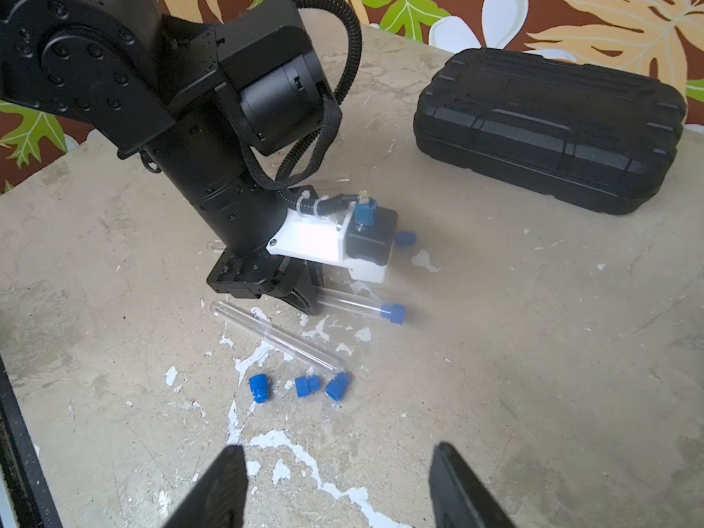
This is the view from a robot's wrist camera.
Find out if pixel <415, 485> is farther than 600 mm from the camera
No
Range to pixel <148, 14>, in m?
Approximately 0.186 m
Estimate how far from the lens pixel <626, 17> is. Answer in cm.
Approximately 42.3 cm
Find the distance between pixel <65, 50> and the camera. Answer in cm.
Approximately 16.3 cm
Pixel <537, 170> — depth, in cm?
Approximately 37.8 cm
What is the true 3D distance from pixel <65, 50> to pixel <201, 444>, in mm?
Approximately 281 mm
